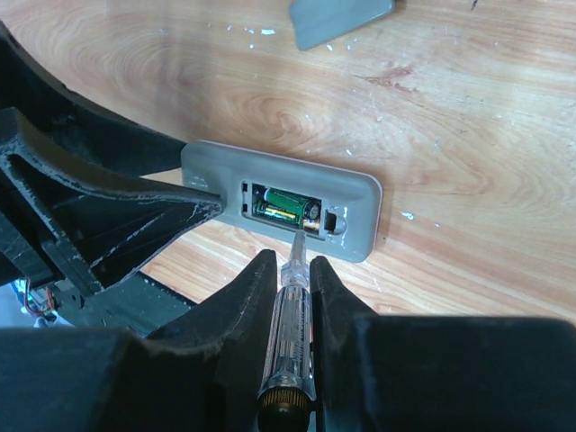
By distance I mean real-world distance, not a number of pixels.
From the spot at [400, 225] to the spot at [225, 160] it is 10.7 centimeters.
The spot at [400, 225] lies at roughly 20.7 centimeters from the camera.
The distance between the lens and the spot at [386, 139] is 19.6 centimeters.
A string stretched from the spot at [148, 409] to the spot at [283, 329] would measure 6.4 centimeters.
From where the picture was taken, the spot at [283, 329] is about 10.1 centimeters away.
